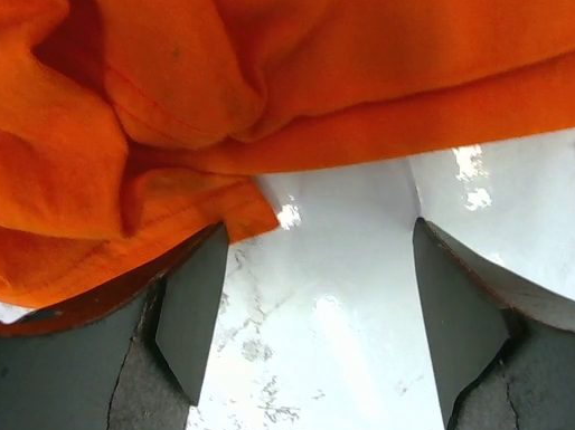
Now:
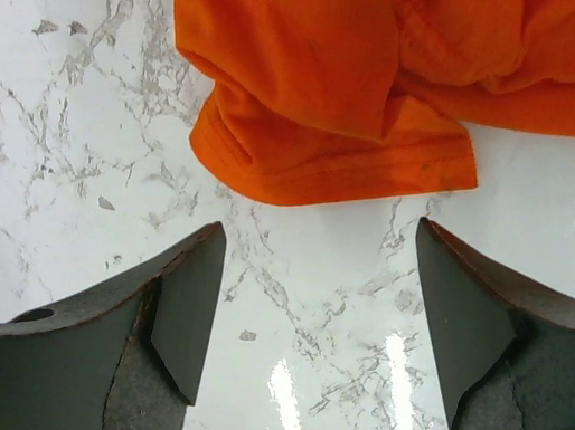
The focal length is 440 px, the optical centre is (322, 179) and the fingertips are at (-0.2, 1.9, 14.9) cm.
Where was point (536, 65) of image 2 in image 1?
[282, 104]
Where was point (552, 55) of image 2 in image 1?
[295, 90]
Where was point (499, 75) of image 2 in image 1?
[238, 129]
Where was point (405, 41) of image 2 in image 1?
[124, 116]
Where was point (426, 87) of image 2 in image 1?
[173, 153]
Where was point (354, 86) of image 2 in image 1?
[80, 179]
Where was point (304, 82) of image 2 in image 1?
[22, 187]
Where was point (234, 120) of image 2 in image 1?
out of view
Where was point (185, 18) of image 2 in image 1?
out of view
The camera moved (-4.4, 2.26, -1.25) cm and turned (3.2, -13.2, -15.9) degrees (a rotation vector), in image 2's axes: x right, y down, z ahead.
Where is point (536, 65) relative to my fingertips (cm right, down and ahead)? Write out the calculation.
In image 1: (282, 104)
Lens distortion: small
Corrected for the turn = (282, 104) rotated by (-3.2, 13.2, 15.9) degrees = (401, 134)
Shift in x = 401 - 536 = -135 px
Pixels from centre = 401 - 322 = 79 px
Depth = (focal length * move right - pixels from centre * move ahead) / shift = (440 * (-4.4) - 79 * (-1.25)) / (-135) = (-1936 - (-98.75)) / (-135) = -1837.25 / (-135) = 13.6 cm
Right of the camera = (x - centre x) * depth / focal length = (536 - 322) * 13.6 / 440 = 6.6 cm
Down from the camera = (y - centre y) * depth / focal length = (65 - 179) * 13.6 / 440 = -3.5 cm
From the fingertips = (right, down, depth) - fingertips = (6.6, -3.5, 13.6) - (-0.2, 1.9, 14.9) = (6.8, -5.4, -1.3) cm
Between the fingers? no
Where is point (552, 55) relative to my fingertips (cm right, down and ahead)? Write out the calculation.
In image 1: (295, 90)
Lens distortion: small
Corrected for the turn = (295, 90) rotated by (-3.2, 13.2, 15.9) degrees = (418, 124)
Shift in x = 418 - 552 = -134 px
Pixels from centre = 418 - 322 = 96 px
Depth = (focal length * move right - pixels from centre * move ahead) / shift = (440 * (-4.4) - 96 * (-1.25)) / (-134) = (-1936 - (-120)) / (-134) = -1816 / (-134) = 13.6 cm
Right of the camera = (x - centre x) * depth / focal length = (552 - 322) * 13.6 / 440 = 7.1 cm
Down from the camera = (y - centre y) * depth / focal length = (55 - 179) * 13.6 / 440 = -3.8 cm
From the fingertips = (right, down, depth) - fingertips = (7.1, -3.8, 13.6) - (-0.2, 1.9, 14.9) = (7.3, -5.7, -1.3) cm
Between the fingers? no
